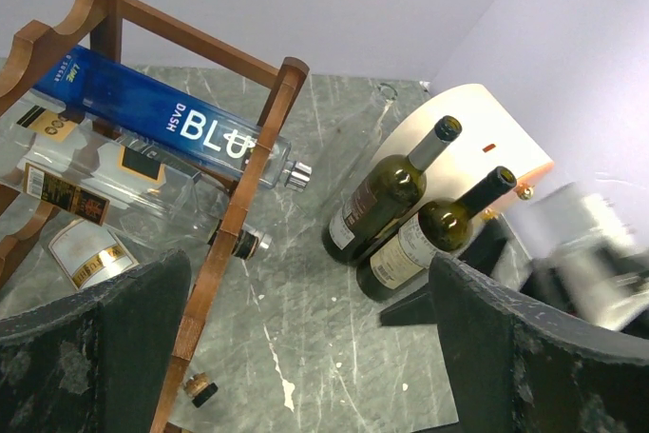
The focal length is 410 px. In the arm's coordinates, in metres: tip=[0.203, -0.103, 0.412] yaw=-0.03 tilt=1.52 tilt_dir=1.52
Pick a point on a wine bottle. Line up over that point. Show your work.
Wine bottle: pixel (389, 192)
Going straight down, the gripper lands at: (168, 420)
Error right in the image ~ 0.190 m
Error up in the image ~ 0.249 m
Image right, in the arm's axes = (cos(yaw), sin(yaw)) = (cos(-0.03), sin(-0.03)) = (1.000, -0.030)
Image up, in the arm's axes = (-sin(yaw), cos(yaw)) = (0.030, 1.000)
Move = error right * image right + error up * image up = 0.190 * (1.000, -0.030) + 0.249 * (0.030, 1.000) = (0.197, 0.243) m
New position = tip + move = (0.203, -0.103) + (0.197, 0.243) = (0.400, 0.140) m
Length of the move = sqrt(0.197**2 + 0.243**2) = 0.313 m
Lined up before moving (within 0.02 m)? 0.313 >= 0.02, so no
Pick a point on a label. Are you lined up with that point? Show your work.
Label: pixel (47, 187)
Going straight down, the gripper lands at: (168, 420)
Error right in the image ~ -0.159 m
Error up in the image ~ 0.149 m
Image right, in the arm's axes = (cos(yaw), sin(yaw)) = (cos(-0.03), sin(-0.03)) = (1.000, -0.030)
Image up, in the arm's axes = (-sin(yaw), cos(yaw)) = (0.030, 1.000)
Move = error right * image right + error up * image up = -0.159 * (1.000, -0.030) + 0.149 * (0.030, 1.000) = (-0.155, 0.154) m
New position = tip + move = (0.203, -0.103) + (-0.155, 0.154) = (0.048, 0.051) m
Length of the move = sqrt((-0.155)**2 + 0.154**2) = 0.218 m
Lined up (within 0.02 m)? 0.218 >= 0.02, so no
